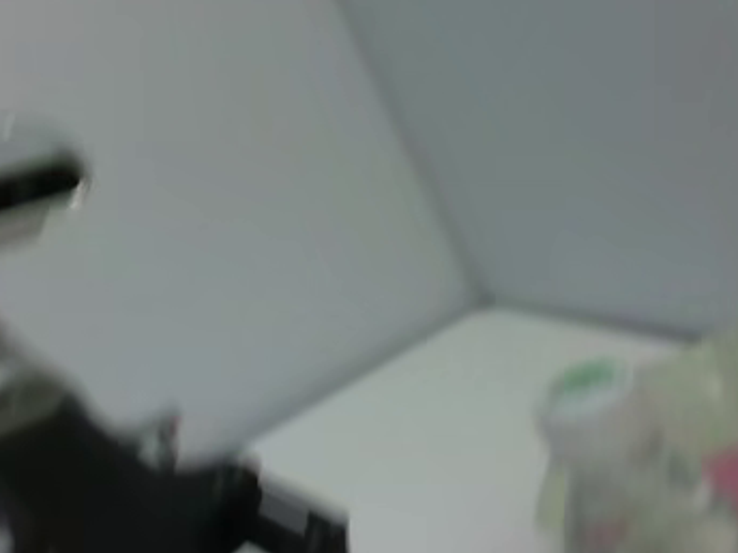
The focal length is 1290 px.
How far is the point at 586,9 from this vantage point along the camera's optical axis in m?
0.711

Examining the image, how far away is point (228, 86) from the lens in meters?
0.934

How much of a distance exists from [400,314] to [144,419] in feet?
0.700

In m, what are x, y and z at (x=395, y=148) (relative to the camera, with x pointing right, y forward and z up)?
(0.021, 0.993, 0.098)

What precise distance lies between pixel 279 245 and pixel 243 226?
1.28 inches

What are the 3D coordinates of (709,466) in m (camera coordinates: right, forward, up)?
(0.140, 0.551, -0.079)

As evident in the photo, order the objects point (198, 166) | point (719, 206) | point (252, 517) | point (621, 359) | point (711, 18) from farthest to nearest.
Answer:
point (198, 166) > point (621, 359) > point (719, 206) > point (711, 18) > point (252, 517)

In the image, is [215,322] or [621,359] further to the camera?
[215,322]

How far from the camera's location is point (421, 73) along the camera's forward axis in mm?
908

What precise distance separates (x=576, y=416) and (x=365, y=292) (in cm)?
64.5

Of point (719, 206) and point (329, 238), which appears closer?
point (719, 206)

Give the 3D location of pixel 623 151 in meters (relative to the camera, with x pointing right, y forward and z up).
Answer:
(0.146, 0.757, 0.073)

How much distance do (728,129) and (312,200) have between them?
377 millimetres

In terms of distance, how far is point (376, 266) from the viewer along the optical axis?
100.0cm

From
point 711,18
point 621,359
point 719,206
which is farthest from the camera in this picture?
point 621,359

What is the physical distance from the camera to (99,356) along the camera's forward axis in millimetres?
925

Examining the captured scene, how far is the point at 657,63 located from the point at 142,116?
38.4cm

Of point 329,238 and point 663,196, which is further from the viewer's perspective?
point 329,238

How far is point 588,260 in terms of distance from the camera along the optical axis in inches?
33.84

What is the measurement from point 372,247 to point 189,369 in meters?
0.168

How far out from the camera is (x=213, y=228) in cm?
94.4

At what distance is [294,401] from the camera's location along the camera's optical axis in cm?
98.8

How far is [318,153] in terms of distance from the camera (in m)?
0.969
